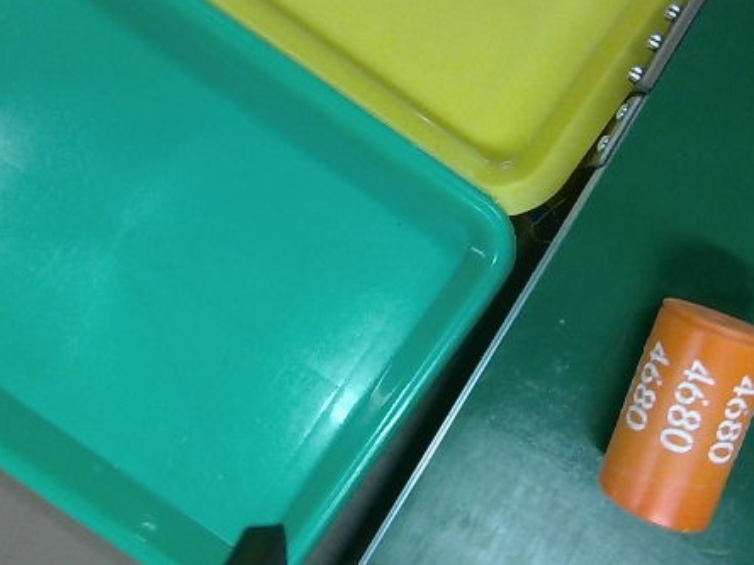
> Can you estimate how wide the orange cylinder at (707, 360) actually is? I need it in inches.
1.7 inches.
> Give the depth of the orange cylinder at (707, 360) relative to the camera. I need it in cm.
29.2 centimeters.
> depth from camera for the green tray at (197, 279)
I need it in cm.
39.9 centimeters.
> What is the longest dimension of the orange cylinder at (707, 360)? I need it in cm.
8.3 centimeters.
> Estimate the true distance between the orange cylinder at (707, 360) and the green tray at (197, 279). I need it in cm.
25.0 centimeters.
